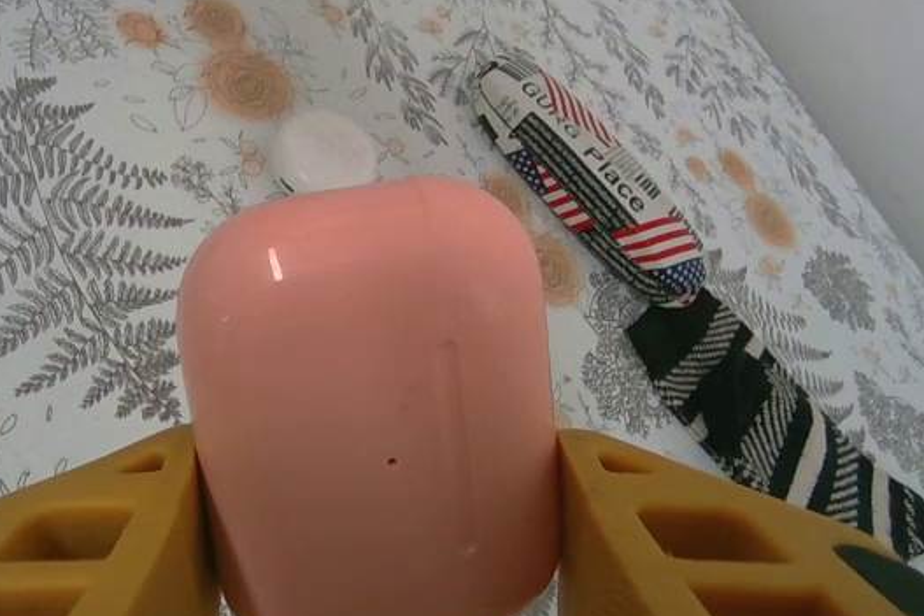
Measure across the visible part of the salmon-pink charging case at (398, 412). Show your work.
Actual size ~ 4.2 cm
Endpoints: (196, 438), (551, 393)
Size in pixels = sqrt((551 - 196)**2 + (438 - 393)**2) = 358 px
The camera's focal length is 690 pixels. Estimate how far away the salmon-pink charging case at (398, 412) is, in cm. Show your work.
Depth = focal length * actual size / size in pixels = 690 * 4.2 / 358 = 8.1 cm
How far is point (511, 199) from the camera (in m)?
0.364
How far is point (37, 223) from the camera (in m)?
0.260
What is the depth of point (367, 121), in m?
0.352
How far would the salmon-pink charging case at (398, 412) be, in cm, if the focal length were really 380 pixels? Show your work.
Depth = focal length * actual size / size in pixels = 380 * 4.2 / 358 = 4.5 cm
